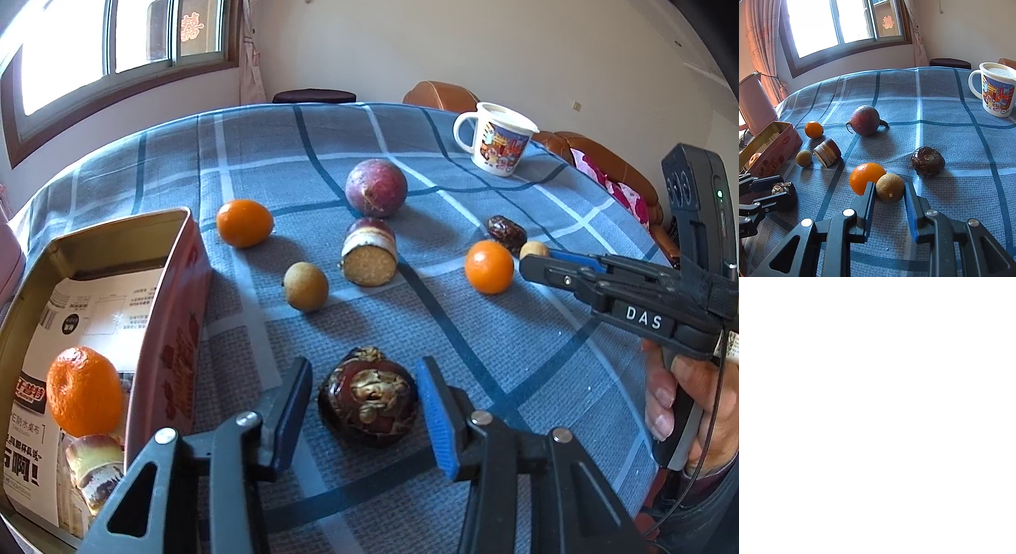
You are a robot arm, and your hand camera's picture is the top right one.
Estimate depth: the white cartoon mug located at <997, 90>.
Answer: approximately 177 mm
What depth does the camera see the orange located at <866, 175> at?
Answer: approximately 136 mm
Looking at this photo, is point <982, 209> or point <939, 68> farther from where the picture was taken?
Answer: point <939, 68>
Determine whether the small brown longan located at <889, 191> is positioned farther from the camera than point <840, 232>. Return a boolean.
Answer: true
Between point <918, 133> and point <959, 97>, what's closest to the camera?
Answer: point <918, 133>
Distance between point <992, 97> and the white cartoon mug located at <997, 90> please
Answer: approximately 21 mm
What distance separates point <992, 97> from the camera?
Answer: approximately 196 mm
